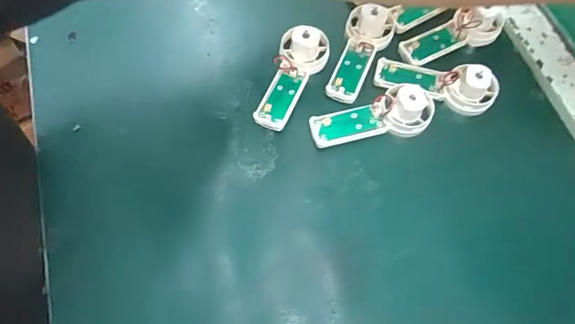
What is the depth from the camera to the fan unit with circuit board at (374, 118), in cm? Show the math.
Edges: (309, 122), (434, 106)
Real size parallel to the image plane ≈ 9.4 cm
Size in pixels = √((434 - 309)² + (122 - 106)²) = 126 px
Focal length ≈ 430 px
Distance = focal length · real size / size in pixels = 430 · 9.4 / 126 = 32.1 cm
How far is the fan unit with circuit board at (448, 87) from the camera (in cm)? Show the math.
Edges: (373, 83), (499, 91)
Real size parallel to the image plane ≈ 9.8 cm
Size in pixels = √((499 - 373)² + (91 - 83)²) = 126 px
Distance = focal length · real size / size in pixels = 430 · 9.8 / 126 = 33.4 cm
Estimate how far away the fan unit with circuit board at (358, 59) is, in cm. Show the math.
Edges: (377, 4), (346, 103)
Real size parallel to the image plane ≈ 8.2 cm
Size in pixels = √((377 - 346)² + (103 - 4)²) = 104 px
Distance = focal length · real size / size in pixels = 430 · 8.2 / 104 = 33.9 cm
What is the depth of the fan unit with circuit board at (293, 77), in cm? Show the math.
Edges: (313, 26), (273, 130)
Real size parallel to the image plane ≈ 8.6 cm
Size in pixels = √((313 - 273)² + (130 - 26)²) = 111 px
Distance = focal length · real size / size in pixels = 430 · 8.6 / 111 = 33.3 cm
